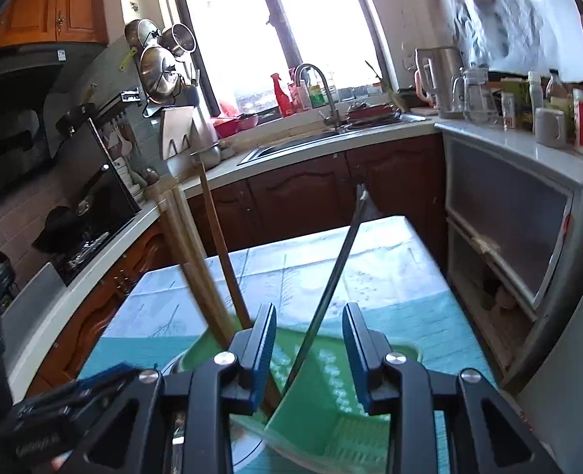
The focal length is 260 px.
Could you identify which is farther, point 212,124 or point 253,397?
point 212,124

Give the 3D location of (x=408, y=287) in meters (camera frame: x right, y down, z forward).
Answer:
(0.161, 0.070, 0.323)

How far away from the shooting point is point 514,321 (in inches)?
22.53

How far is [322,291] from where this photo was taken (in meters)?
0.375

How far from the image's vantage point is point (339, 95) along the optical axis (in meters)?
1.293

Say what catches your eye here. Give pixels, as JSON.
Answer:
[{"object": "thin metal rod-like utensil", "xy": [337, 273]}]

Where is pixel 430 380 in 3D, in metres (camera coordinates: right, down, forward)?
(0.043, 0.045, 0.062)

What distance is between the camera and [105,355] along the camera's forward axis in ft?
1.214

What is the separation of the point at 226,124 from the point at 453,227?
4.191 feet

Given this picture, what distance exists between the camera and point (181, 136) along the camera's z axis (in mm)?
1145

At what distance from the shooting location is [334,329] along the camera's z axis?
0.307m

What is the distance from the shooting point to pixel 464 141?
60.1 centimetres

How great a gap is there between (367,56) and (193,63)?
1.058m

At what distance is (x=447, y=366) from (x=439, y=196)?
853 mm

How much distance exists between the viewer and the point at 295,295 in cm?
38.8

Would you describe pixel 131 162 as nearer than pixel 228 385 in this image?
No

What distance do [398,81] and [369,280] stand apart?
130.5 centimetres

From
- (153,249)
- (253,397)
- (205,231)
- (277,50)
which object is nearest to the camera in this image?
(253,397)
